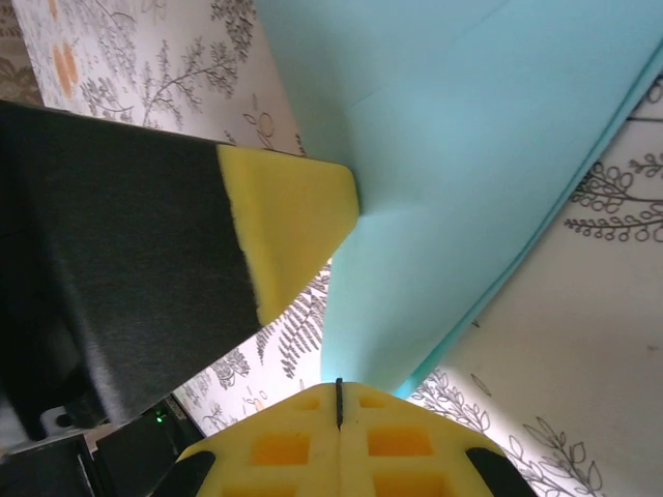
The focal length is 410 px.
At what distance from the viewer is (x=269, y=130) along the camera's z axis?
12.4cm

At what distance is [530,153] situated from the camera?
0.07 metres

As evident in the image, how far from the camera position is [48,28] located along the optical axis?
31.2 centimetres

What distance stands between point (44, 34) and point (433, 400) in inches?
16.23

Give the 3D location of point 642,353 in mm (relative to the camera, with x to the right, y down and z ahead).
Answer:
(49, 17, 64)

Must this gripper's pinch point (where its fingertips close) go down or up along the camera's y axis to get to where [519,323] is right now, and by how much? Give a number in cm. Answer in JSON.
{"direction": "up", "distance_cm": 2.1}

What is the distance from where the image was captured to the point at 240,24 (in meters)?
0.12

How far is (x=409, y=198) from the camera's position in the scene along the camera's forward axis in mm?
91

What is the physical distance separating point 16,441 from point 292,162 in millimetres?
74

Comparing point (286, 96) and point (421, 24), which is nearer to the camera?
point (421, 24)

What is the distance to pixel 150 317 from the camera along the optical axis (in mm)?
72

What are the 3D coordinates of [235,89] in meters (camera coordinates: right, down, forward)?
(-0.033, -0.052, 0.133)

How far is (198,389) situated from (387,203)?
0.25 meters

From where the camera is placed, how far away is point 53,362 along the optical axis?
0.251 feet

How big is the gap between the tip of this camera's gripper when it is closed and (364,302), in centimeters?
3.0

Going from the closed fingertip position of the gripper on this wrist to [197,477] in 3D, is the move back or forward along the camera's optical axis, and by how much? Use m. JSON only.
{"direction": "back", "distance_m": 0.037}

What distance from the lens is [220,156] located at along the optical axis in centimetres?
6.9

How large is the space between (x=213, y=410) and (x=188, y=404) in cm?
7.4

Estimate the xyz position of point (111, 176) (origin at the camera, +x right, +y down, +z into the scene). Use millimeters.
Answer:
(-36, -11, 64)

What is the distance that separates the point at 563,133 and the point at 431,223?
0.104 ft

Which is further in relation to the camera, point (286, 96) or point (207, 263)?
point (286, 96)

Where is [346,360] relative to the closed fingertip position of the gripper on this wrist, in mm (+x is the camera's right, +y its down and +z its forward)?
(3, 0, 36)

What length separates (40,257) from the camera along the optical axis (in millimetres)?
67

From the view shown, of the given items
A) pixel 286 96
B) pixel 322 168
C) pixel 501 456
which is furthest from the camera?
pixel 286 96

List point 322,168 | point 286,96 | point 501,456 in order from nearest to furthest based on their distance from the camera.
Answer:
point 501,456 → point 322,168 → point 286,96

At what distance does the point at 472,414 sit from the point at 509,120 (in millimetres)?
67

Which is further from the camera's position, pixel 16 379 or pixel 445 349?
pixel 445 349
